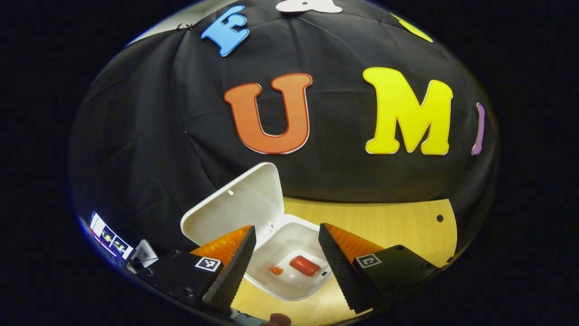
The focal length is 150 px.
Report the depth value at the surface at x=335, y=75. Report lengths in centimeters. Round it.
Somewhere near 30 cm.
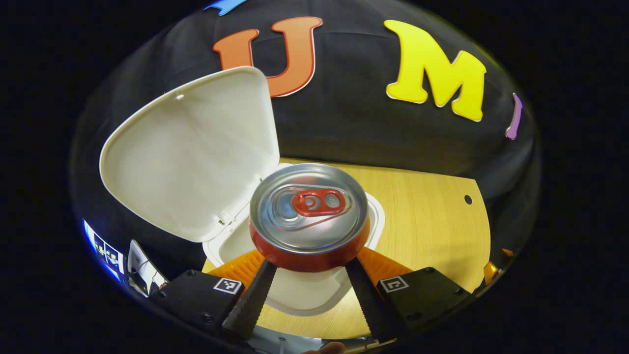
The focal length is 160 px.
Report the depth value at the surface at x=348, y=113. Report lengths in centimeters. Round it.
Somewhere near 32 cm.
